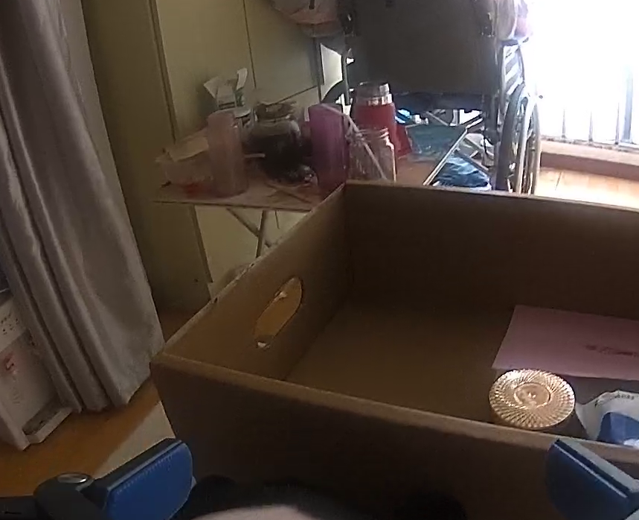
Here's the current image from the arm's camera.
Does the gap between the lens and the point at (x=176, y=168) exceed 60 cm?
Yep.
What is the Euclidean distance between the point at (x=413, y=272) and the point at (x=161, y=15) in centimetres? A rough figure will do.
approx 108 cm
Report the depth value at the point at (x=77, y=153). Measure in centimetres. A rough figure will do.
113 cm or so.
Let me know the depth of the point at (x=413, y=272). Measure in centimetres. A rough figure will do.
About 55 cm from the camera.
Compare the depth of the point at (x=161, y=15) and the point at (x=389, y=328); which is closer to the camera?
The point at (x=389, y=328) is in front.
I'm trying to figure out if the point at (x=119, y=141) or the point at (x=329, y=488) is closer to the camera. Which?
It looks like the point at (x=329, y=488) is nearer.
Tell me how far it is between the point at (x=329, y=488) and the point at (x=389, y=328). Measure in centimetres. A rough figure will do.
That's roughly 23 cm.
